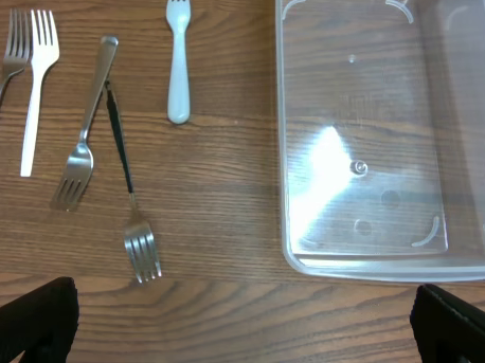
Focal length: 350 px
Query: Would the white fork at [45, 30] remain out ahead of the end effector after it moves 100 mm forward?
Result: yes
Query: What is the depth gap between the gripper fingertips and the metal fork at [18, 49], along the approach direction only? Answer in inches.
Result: 11.9
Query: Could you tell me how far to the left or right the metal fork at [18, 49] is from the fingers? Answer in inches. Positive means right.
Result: -9.3
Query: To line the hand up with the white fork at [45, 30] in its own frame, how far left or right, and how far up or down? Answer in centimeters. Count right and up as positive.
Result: -21.3, 5.0
